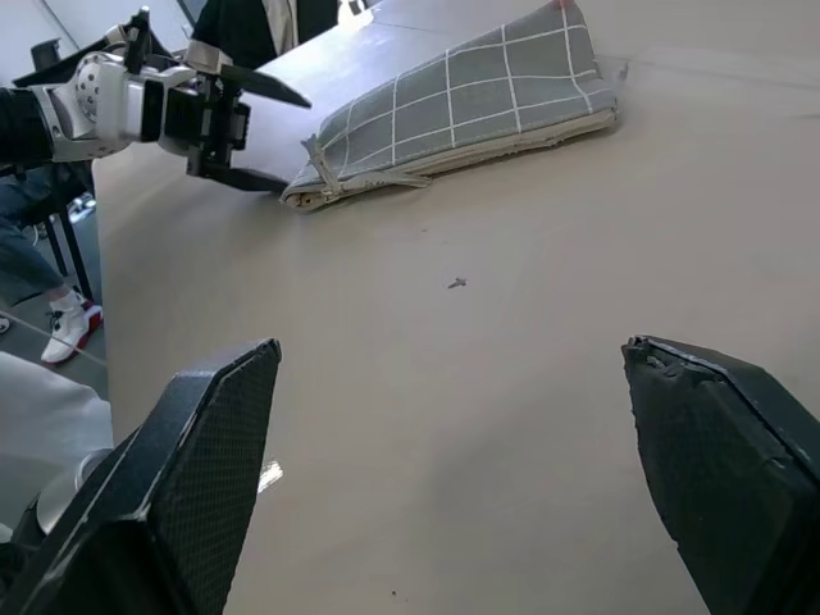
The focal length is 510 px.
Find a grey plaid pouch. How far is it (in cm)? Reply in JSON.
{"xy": [522, 86], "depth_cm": 28.8}
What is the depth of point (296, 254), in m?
0.30
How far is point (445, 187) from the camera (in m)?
0.28
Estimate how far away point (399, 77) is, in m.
0.36
